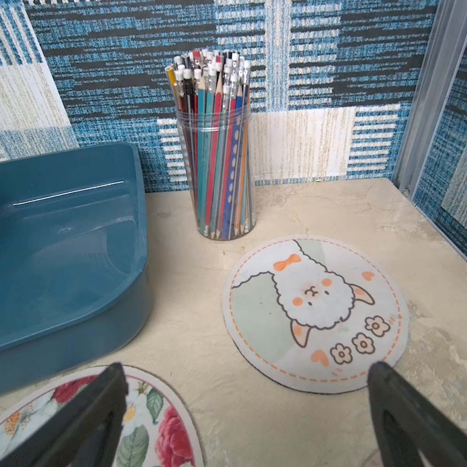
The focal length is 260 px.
To drag the flower coaster located at <159, 440> toward the centre of the photo, which way should it be pulled, right or left? Answer: right
Someone sharing the camera's viewpoint is told to glance toward the flower coaster located at <159, 440>. With 12 o'clock straight ahead, should they glance nearer 3 o'clock or 9 o'clock? Answer: 9 o'clock
